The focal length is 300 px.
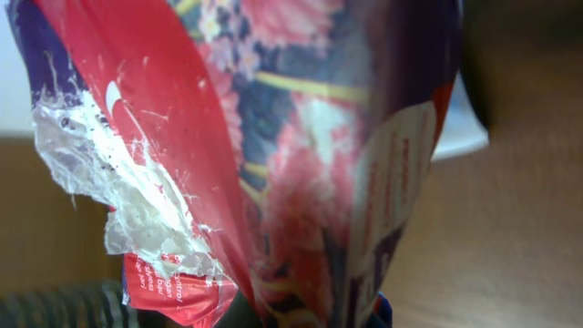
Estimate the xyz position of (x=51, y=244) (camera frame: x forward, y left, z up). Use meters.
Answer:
(0.637, 0.517, -0.178)

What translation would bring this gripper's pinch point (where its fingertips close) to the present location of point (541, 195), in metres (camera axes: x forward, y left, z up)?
(0.080, -0.151, 0.015)

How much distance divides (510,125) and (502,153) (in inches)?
0.72

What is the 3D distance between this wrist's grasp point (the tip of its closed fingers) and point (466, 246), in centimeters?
16.4

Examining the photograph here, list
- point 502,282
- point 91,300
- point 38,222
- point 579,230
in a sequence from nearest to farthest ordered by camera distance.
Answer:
point 579,230
point 502,282
point 91,300
point 38,222

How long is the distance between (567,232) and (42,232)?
0.84m

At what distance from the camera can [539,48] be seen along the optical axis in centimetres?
17.5

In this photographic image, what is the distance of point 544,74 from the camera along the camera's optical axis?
17.4 centimetres

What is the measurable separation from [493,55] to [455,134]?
5.5 cm

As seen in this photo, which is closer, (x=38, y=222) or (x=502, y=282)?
(x=502, y=282)

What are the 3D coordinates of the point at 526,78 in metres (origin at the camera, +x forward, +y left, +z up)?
(0.179, -0.146, 0.051)

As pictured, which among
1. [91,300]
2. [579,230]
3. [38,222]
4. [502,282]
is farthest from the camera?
[38,222]

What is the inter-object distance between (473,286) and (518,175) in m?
0.08

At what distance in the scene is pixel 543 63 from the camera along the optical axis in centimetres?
17.4

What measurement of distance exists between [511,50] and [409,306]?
193mm

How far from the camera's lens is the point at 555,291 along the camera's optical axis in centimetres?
17.0

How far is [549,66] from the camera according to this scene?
172mm

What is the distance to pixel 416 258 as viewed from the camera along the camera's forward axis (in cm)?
22.4

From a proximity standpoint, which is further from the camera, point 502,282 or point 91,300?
point 91,300

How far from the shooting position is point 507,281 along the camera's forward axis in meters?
0.18

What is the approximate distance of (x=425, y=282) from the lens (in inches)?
8.64

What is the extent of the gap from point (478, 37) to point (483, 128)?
6.1 centimetres

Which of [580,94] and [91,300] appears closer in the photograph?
[580,94]

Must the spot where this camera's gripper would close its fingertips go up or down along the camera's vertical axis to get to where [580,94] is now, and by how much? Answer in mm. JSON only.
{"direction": "up", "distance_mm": 73}

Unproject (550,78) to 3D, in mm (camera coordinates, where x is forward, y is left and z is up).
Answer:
(172, -153, 49)

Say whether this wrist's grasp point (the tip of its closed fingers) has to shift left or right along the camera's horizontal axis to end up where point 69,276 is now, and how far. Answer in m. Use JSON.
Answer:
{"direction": "left", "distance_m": 0.484}

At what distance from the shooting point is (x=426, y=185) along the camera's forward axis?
0.719ft
